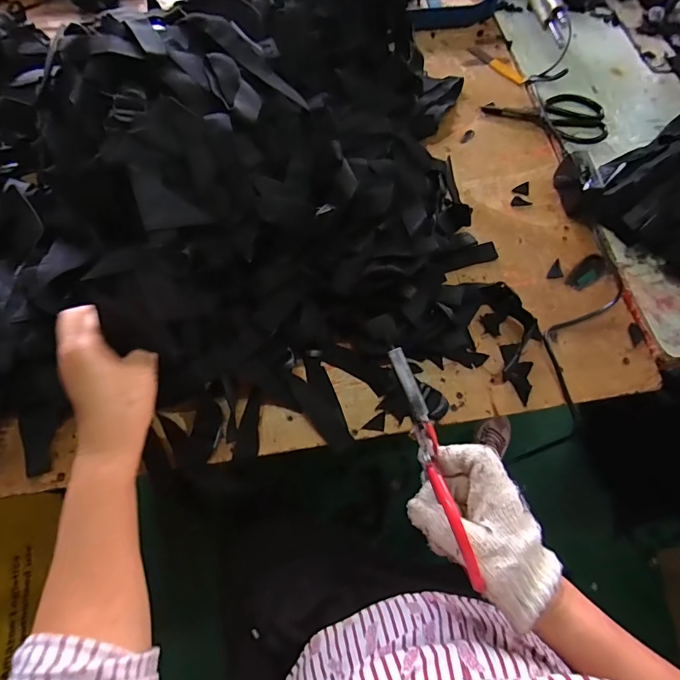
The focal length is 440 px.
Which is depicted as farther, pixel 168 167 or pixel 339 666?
pixel 168 167

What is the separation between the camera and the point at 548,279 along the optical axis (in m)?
0.546

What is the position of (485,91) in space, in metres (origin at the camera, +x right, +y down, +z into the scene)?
(0.220, -0.374, 0.659)

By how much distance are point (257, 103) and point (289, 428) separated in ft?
1.111

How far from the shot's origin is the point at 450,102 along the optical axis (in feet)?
2.101

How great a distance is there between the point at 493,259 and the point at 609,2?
55.7cm

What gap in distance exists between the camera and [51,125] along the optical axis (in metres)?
0.458

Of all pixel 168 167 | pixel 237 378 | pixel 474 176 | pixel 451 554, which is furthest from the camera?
pixel 474 176

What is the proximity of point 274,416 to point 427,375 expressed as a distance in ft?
0.586

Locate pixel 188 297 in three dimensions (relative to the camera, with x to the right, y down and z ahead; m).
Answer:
(-0.154, -0.043, 0.446)

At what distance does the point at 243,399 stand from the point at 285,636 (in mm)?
237

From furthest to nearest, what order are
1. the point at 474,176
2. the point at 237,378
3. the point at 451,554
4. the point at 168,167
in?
the point at 474,176 → the point at 237,378 → the point at 168,167 → the point at 451,554

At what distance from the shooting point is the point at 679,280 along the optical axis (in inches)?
20.92

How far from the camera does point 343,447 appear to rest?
1.561 ft

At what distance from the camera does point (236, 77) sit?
1.449 feet

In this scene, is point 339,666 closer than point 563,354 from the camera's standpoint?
Yes

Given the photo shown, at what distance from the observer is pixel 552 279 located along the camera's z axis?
1.789 ft

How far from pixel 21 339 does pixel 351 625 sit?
0.424 m

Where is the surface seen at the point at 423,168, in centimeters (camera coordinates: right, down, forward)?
(10.1, -20.8, 52.9)

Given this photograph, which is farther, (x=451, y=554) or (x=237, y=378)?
(x=237, y=378)

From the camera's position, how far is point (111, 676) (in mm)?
276

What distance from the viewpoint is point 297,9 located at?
50.6cm

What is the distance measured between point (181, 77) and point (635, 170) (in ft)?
1.803
